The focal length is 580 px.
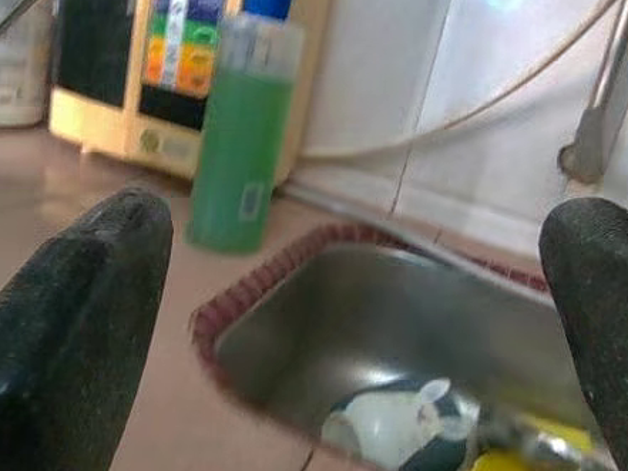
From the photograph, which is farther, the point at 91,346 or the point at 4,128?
the point at 4,128

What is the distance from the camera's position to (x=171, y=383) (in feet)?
0.899

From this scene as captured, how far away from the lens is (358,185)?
2.090 ft

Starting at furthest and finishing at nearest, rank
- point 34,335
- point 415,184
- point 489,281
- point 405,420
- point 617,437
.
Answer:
point 415,184, point 489,281, point 405,420, point 617,437, point 34,335

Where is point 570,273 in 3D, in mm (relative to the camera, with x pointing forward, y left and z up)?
(95, -42, -6)

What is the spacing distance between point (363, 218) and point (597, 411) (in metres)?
0.480

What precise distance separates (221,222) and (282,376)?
0.148m

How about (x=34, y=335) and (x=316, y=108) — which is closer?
(x=34, y=335)

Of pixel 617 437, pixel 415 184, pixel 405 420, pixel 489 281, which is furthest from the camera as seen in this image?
pixel 415 184

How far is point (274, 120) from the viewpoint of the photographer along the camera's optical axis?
0.399 meters

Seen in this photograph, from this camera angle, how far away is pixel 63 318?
0.209 ft

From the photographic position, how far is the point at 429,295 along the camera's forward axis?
1.797ft

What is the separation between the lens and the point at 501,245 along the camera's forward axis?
60.3 centimetres

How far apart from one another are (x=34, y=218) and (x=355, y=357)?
0.309 m

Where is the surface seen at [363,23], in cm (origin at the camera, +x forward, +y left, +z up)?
(59.3, -5.3, 22.5)

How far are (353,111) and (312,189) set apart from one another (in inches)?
3.81

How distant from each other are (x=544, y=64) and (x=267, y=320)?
330mm

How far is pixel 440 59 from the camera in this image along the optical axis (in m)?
0.579

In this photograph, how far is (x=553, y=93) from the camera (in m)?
0.553

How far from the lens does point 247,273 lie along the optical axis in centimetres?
40.6

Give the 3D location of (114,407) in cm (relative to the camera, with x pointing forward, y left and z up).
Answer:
(7.9, 2.7, -2.3)

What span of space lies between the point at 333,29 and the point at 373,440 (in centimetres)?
40.9
